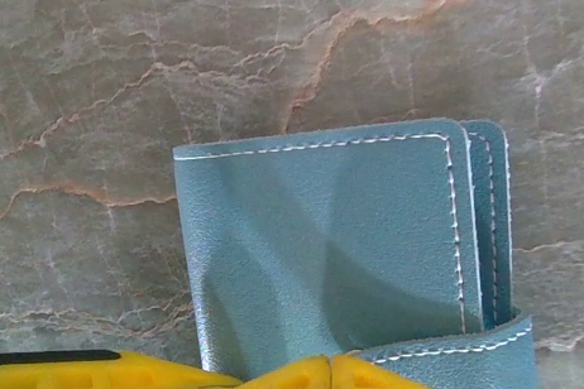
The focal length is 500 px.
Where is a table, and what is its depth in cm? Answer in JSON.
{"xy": [114, 23], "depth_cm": 13.7}
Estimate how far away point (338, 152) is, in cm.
10.3
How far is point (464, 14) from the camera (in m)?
0.11
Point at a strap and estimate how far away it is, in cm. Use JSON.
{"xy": [455, 358], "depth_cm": 9.7}
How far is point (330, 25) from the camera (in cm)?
11.9
